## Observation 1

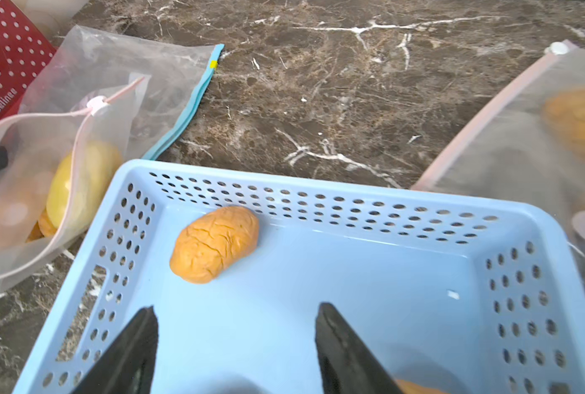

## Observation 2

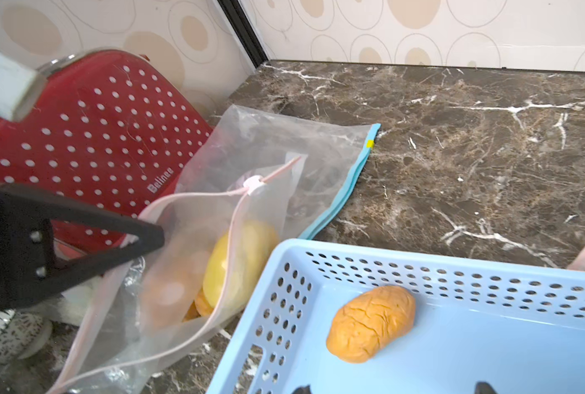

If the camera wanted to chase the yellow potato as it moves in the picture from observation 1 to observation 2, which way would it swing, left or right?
right
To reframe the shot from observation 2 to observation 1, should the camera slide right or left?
right
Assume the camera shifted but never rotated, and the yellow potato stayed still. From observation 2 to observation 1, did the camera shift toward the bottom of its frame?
yes
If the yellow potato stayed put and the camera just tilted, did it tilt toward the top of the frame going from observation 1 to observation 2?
yes
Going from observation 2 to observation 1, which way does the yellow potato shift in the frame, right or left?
left
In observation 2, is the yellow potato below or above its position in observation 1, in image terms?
below
